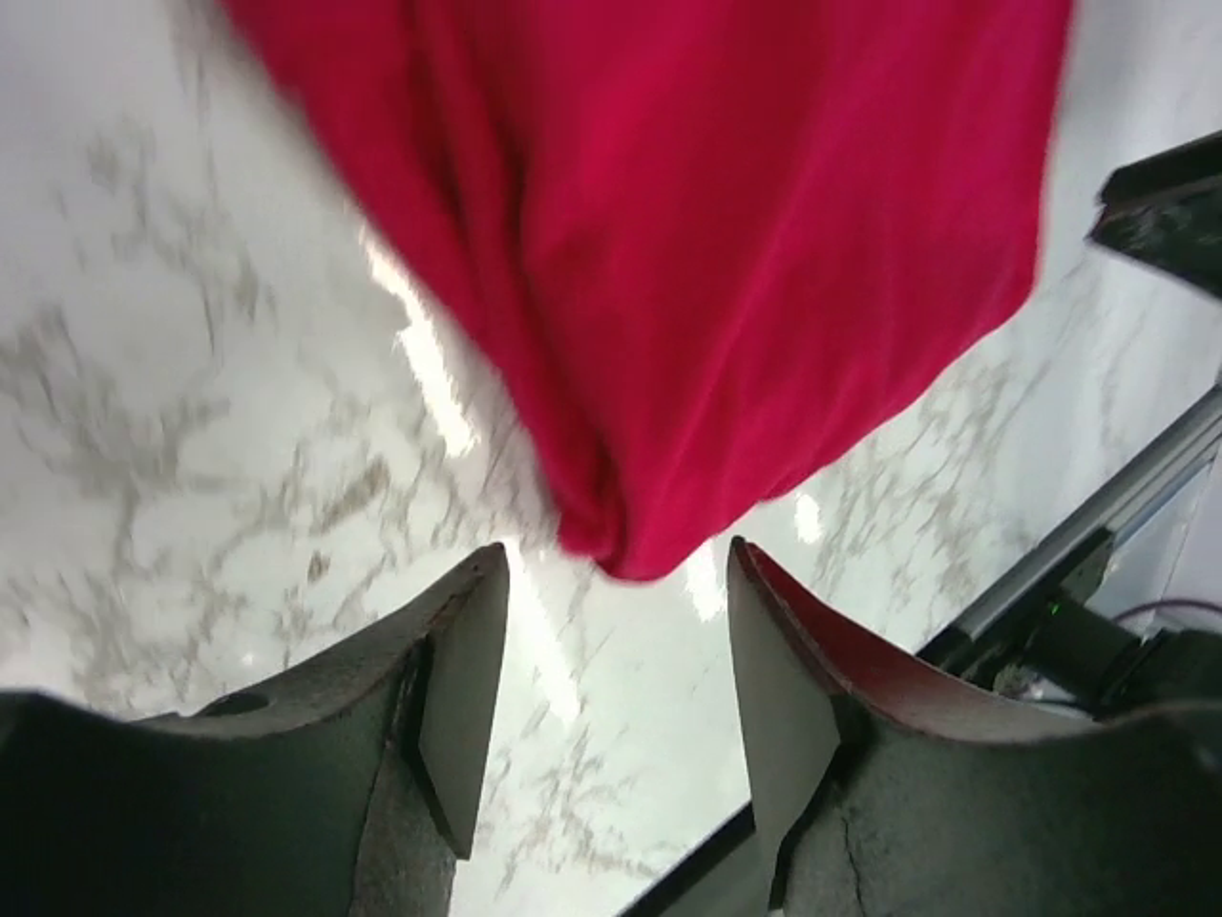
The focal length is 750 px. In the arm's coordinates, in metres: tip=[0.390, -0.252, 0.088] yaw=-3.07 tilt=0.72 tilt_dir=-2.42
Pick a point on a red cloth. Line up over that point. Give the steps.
Red cloth: at (718, 224)
Going straight down, the gripper lands at: (458, 428)
Error right in the image: about 0.067 m
Error up in the image: about 0.051 m
Image right, in the arm's axes = (cos(yaw), sin(yaw)) = (cos(-3.07), sin(-3.07)) = (-0.997, -0.072)
Image up, in the arm's axes = (-sin(yaw), cos(yaw)) = (0.072, -0.997)
Move = error right * image right + error up * image up = 0.067 * (-0.997, -0.072) + 0.051 * (0.072, -0.997) = (-0.063, -0.056) m
New position = tip + move = (0.390, -0.252) + (-0.063, -0.056) = (0.327, -0.308) m
Distance to move = sqrt((-0.063)^2 + (-0.056)^2) = 0.084 m
Lined up before the move (within 0.02 m)? 0.084 >= 0.02, so no
